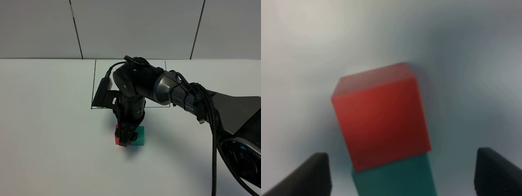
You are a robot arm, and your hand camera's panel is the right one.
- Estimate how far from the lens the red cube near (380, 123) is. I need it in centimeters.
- 9.9 centimeters.
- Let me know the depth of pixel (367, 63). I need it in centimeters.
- 12.7 centimeters.
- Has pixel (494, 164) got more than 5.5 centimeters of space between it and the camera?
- Yes.
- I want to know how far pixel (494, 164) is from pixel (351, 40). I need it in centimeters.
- 9.9 centimeters.
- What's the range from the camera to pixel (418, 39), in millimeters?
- 126 millimeters.
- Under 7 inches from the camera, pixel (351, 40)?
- Yes.
